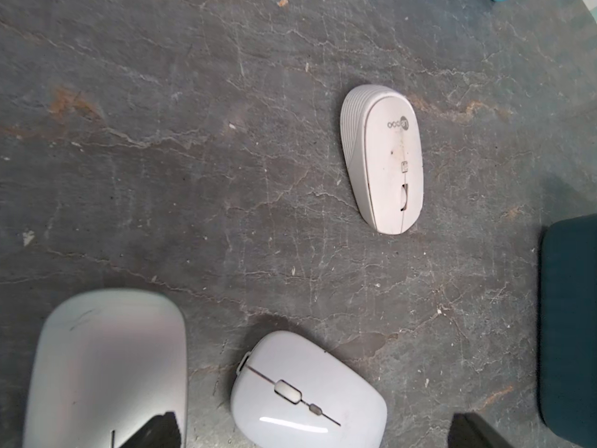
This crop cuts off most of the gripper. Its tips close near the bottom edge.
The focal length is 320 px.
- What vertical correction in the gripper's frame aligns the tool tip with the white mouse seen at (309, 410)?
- down 5.7 cm
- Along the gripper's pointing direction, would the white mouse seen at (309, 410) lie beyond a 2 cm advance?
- yes
